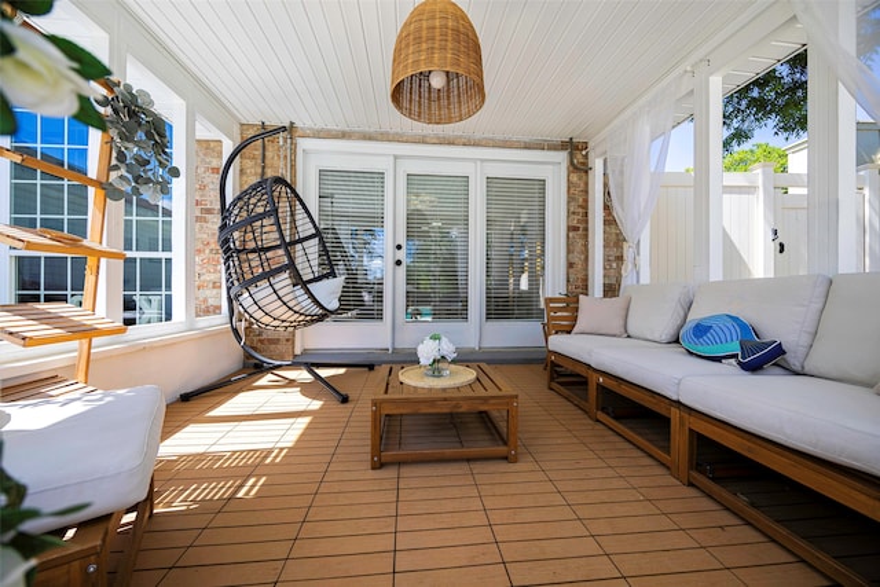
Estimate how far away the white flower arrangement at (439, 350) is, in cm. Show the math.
Endpoints: (416, 350), (456, 350)
Actual span: about 21.3 cm
Span in pixels = 456 - 416 = 40 px
Focal length: about 370 px
Depth = focal length * actual span / span in pixels = 370 * 21.3 / 40 = 197.0 cm
